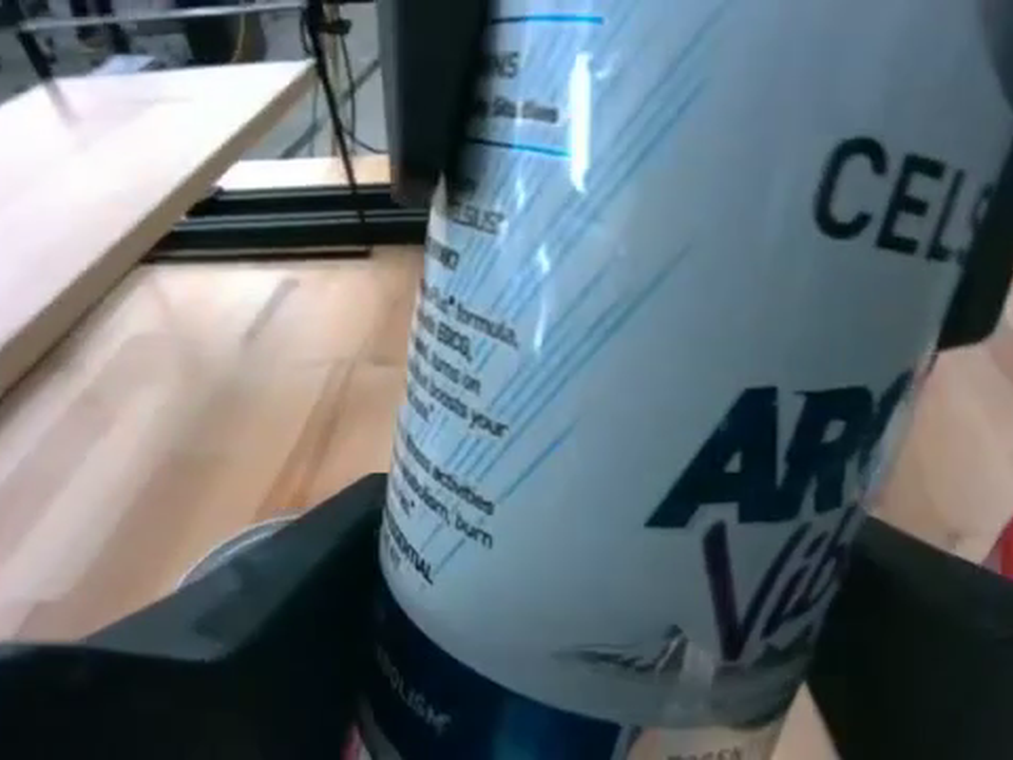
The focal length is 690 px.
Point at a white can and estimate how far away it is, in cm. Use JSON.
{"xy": [703, 222], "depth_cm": 5.4}
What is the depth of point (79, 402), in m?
0.428
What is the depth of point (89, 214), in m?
0.286
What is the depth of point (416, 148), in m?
0.061
